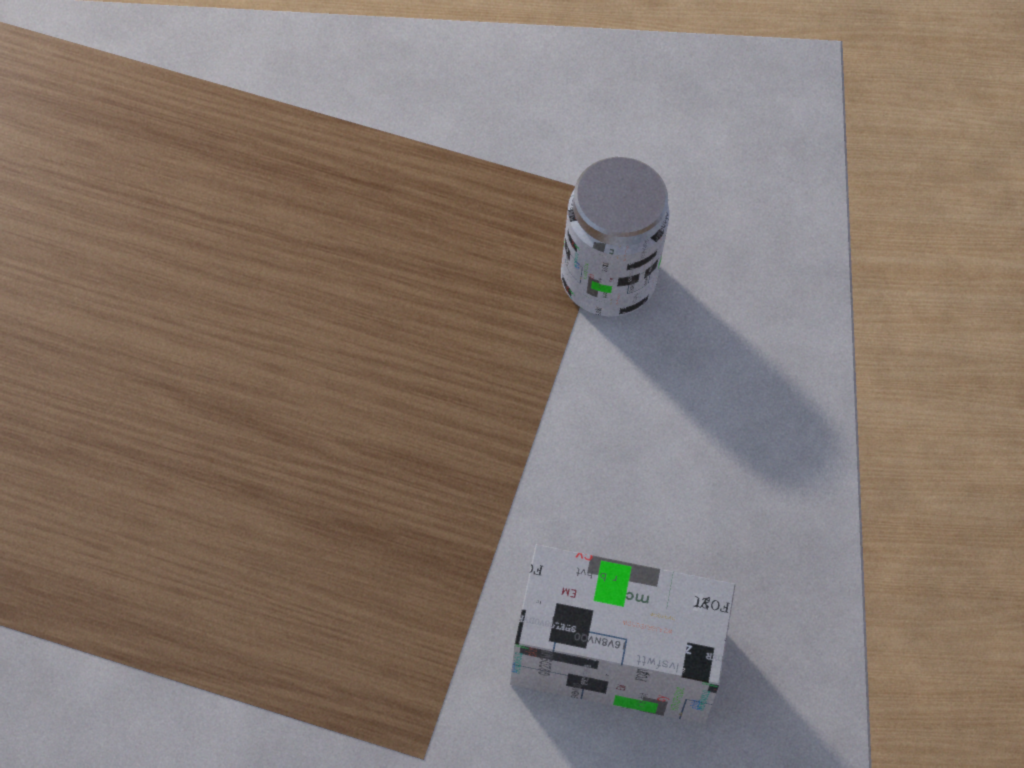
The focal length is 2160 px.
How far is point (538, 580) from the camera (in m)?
1.288
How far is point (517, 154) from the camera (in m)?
1.513
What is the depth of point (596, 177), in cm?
137.9
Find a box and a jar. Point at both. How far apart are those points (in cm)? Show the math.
Box: pixel (622, 634), depth ≈ 127.4 cm
Jar: pixel (614, 236), depth ≈ 136.3 cm
Gap across the image ≈ 24.1 cm
Depth gap = 136.3 - 127.4 = 8.9 cm
Straight-line distance = √(gap across the image² + depth gap²) = √(24.1² + 8.9²) = 25.7 cm
